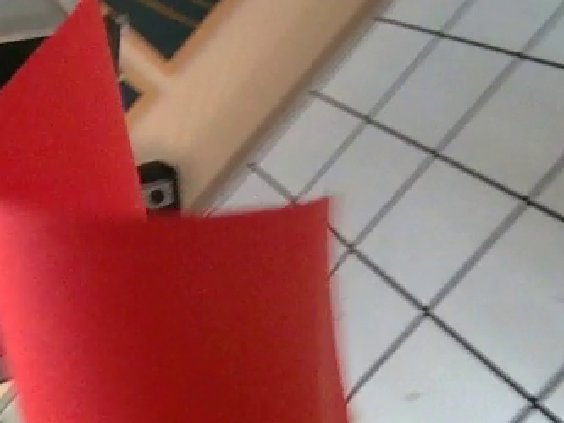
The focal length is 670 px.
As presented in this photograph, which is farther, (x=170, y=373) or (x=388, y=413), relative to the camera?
(x=388, y=413)

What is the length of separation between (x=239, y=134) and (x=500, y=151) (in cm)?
35.8

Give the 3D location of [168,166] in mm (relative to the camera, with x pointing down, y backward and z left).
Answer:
(-17, -248, 43)

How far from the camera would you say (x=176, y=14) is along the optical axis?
712 millimetres

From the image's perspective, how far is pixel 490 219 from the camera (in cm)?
48.1

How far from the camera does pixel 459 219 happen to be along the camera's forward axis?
0.498 metres

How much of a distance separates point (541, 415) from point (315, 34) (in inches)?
20.71

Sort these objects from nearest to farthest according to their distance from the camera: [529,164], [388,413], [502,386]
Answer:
[502,386], [388,413], [529,164]

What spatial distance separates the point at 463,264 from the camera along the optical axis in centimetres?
47.4

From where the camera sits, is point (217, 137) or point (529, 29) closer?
point (529, 29)

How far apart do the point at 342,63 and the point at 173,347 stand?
2.219 feet

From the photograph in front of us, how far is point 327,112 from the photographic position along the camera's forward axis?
26.79 inches

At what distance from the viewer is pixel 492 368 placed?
0.418 meters

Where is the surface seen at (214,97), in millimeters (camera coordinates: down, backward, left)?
(-130, -764, 78)

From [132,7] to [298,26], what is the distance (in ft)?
0.639

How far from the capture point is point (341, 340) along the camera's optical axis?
1.657 feet

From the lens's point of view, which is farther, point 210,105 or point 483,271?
point 210,105

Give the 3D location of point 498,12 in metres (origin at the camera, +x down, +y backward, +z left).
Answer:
(-0.169, -0.595, -0.182)

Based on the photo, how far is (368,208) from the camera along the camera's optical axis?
0.565m

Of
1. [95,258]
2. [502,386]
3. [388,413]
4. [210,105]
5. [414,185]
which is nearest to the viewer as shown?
[95,258]

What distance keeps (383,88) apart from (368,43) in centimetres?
8.4

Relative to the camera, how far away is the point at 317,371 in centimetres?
6.9

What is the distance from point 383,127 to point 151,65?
10.60 inches
